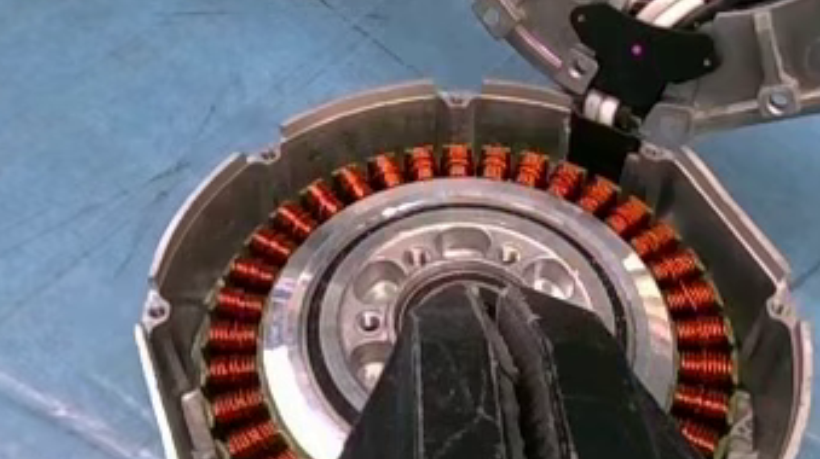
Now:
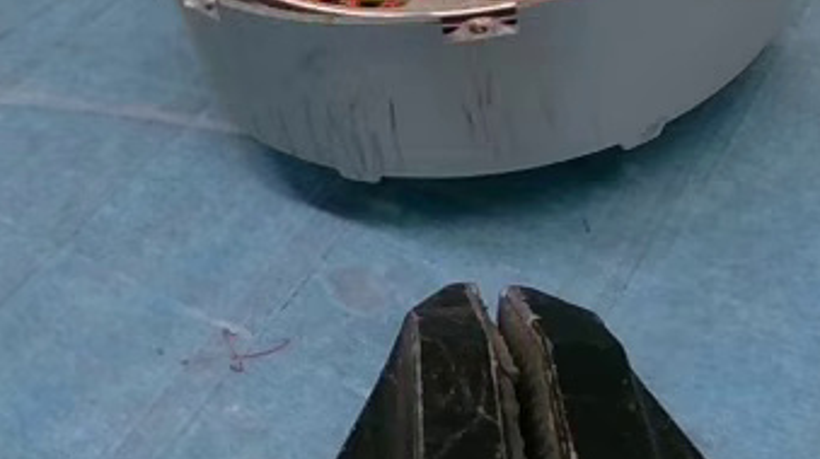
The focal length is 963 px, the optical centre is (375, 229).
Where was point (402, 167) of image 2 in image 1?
out of view
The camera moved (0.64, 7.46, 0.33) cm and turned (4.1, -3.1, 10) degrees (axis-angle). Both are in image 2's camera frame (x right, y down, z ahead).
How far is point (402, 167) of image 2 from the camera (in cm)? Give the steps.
In image 1: out of view, so can't triangulate
Depth by eye ≈ 12.4 cm
